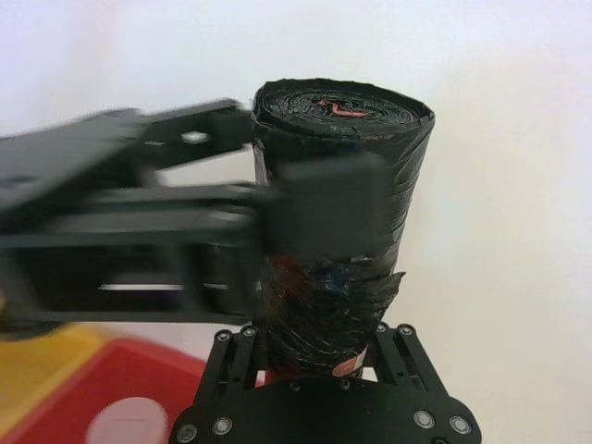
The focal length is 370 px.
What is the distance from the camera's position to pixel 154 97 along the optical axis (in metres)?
0.258

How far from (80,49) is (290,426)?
28.7 cm

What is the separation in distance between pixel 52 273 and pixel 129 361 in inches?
12.18

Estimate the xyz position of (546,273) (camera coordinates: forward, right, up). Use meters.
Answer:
(0.229, 0.160, -0.032)

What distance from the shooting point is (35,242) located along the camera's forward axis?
2.36 inches

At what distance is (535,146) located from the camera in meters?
0.207

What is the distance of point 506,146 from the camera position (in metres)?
0.211

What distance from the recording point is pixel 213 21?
22.9 cm

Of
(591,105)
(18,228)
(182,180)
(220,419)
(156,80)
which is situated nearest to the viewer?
(18,228)

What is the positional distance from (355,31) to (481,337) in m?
0.221

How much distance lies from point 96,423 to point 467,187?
296mm

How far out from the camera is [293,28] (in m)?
0.219

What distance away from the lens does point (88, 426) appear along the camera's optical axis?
0.274m

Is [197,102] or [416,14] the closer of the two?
[416,14]

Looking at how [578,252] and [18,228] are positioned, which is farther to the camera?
[578,252]

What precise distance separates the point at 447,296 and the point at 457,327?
0.089 ft

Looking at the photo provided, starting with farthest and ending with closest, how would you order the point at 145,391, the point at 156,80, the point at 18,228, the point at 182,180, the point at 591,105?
the point at 145,391
the point at 182,180
the point at 156,80
the point at 591,105
the point at 18,228

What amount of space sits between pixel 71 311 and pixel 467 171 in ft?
0.717

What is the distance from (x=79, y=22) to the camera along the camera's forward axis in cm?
25.2

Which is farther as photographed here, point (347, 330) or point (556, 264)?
point (556, 264)

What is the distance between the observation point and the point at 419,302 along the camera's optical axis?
0.855 ft

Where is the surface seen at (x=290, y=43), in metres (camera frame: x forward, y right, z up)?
(0.222, -0.002, 0.110)

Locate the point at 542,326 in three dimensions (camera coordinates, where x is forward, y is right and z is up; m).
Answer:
(0.242, 0.167, -0.070)
